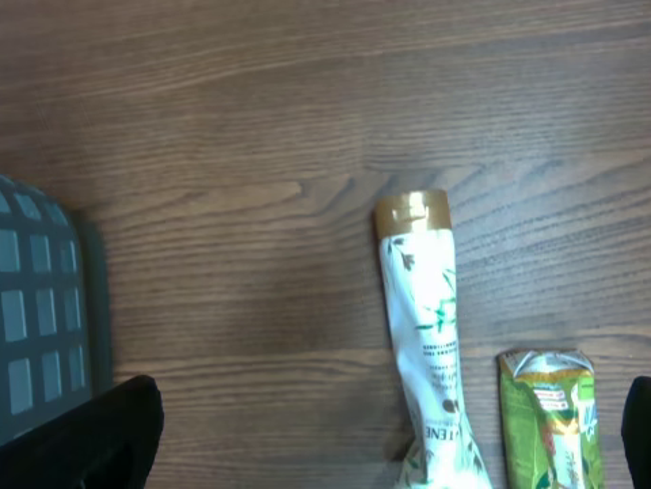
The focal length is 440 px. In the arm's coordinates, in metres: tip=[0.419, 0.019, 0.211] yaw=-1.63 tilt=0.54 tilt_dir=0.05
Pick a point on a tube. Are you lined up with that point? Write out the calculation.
Tube: at (444, 463)
Where the gripper would land: (400, 326)
Gap right in the image ≈ 0.026 m
Gap up in the image ≈ -0.076 m
Image right, in the arm's axes = (cos(yaw), sin(yaw)) = (cos(-1.63), sin(-1.63)) = (-0.059, -0.998)
Image up, in the arm's axes = (-sin(yaw), cos(yaw)) = (0.998, -0.059)
Move = gap right × image right + gap up × image up = 0.026 × (-0.059, -0.998) + (-0.076) × (0.998, -0.059) = (-0.077, -0.021) m
New position = tip + move = (0.419, 0.019) + (-0.077, -0.021) = (0.342, -0.002) m
Length of the move = √((-0.077)² + (-0.021)²) = 0.080 m
Lined up (within 0.02 m)? 0.080 ≥ 0.02, so no
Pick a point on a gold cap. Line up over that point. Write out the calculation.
Gold cap: at (414, 211)
Where the gripper would land: (400, 326)
Gap right in the image ≈ 0.008 m
Gap up in the image ≈ 0.070 m
Image right, in the arm's axes = (cos(yaw), sin(yaw)) = (cos(-1.63), sin(-1.63)) = (-0.059, -0.998)
Image up, in the arm's axes = (-sin(yaw), cos(yaw)) = (0.998, -0.059)
Move = gap right × image right + gap up × image up = 0.008 × (-0.059, -0.998) + 0.070 × (0.998, -0.059) = (0.069, -0.012) m
New position = tip + move = (0.419, 0.019) + (0.069, -0.012) = (0.488, 0.007) m
Length of the move = √(0.069² + (-0.012)²) = 0.070 m
Lined up before moving (within 0.02 m)? 0.070 ≥ 0.02, so no
